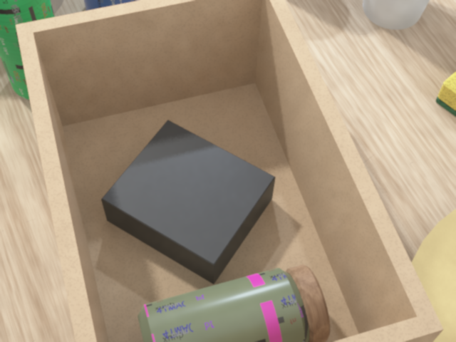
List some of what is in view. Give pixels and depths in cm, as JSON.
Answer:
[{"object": "jar", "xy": [243, 311], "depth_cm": 44.9}]

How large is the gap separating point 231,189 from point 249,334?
12.3 cm

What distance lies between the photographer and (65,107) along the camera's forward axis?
0.579 meters

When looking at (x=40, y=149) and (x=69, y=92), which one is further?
(x=69, y=92)

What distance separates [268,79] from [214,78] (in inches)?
2.08

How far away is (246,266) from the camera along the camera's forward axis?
53.1 centimetres

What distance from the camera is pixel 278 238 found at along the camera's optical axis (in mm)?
545

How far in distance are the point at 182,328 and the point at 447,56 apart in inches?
15.14

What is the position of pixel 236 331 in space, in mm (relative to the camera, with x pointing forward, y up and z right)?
(444, -105, 5)

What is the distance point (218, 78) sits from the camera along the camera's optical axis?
0.607 m

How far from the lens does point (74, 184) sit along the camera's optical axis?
1.831 feet

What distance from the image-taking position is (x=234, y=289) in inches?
18.15

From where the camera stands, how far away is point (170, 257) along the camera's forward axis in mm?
530

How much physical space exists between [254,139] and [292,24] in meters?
0.121

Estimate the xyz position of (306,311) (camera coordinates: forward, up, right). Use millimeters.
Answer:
(457, -94, 52)

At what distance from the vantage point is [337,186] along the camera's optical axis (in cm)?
47.2

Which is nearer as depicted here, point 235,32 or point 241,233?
point 241,233

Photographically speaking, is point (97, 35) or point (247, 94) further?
point (247, 94)
